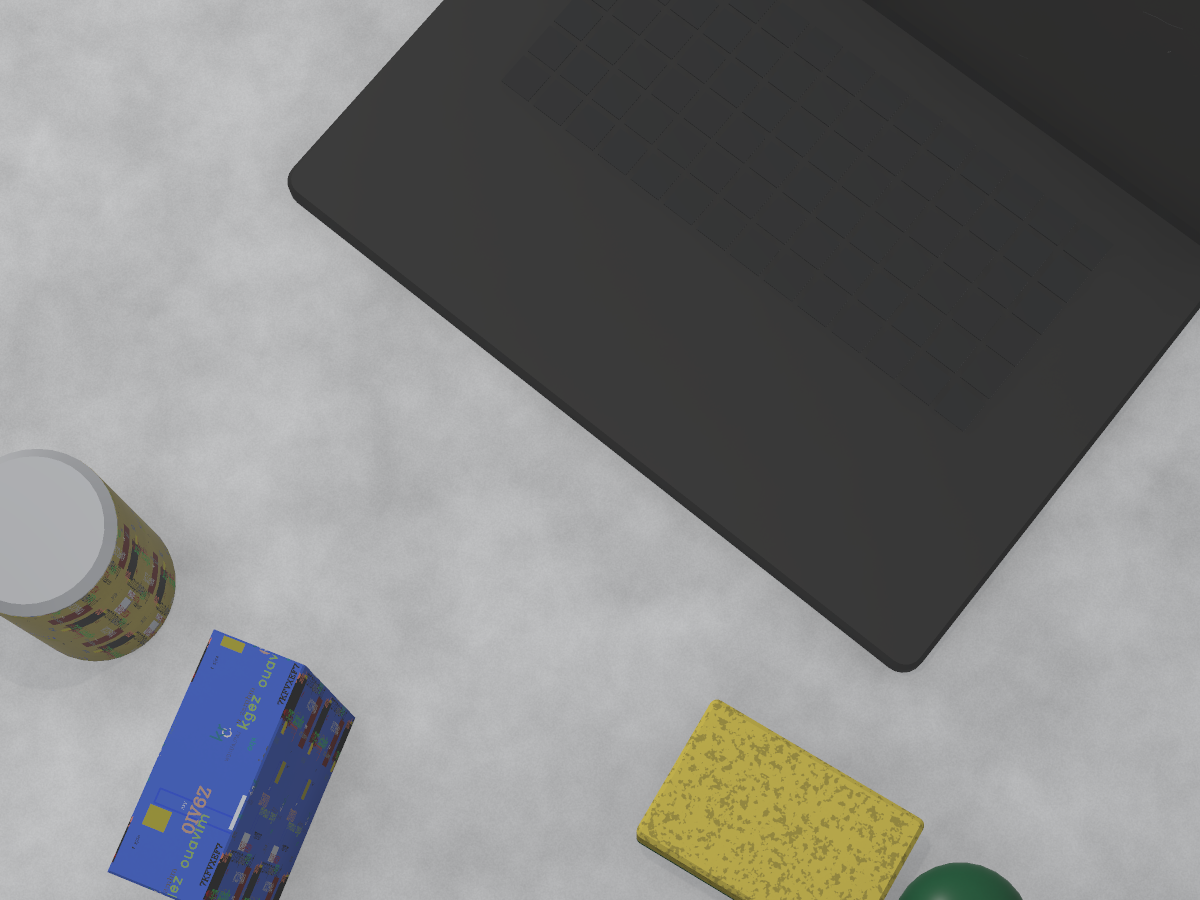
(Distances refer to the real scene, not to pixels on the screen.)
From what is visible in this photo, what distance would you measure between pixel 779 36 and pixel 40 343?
36.3 cm

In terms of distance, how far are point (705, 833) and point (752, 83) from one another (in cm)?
34.1

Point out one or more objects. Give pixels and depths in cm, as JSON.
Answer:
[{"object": "laptop", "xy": [802, 254], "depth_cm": 98.1}, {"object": "box", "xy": [235, 778], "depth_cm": 78.7}]

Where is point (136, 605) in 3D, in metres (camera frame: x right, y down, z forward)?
(-0.190, 0.064, 0.902)

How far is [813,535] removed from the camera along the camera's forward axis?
3.119ft

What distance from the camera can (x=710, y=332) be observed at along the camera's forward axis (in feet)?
3.19

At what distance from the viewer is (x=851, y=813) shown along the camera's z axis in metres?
0.90

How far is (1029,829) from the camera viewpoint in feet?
3.05

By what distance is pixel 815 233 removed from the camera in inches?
38.70

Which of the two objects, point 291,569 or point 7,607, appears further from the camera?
point 291,569

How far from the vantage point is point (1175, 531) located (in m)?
0.96

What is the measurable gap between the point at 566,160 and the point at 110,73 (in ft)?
0.71

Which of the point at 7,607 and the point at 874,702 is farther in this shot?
the point at 874,702

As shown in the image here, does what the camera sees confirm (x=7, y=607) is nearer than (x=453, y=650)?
Yes

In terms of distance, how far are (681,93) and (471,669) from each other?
278mm

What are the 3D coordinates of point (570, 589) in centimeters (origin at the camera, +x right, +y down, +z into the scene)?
(-1.3, 6.1, 95.8)

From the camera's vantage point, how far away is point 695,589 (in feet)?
3.14

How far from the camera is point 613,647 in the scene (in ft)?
3.12
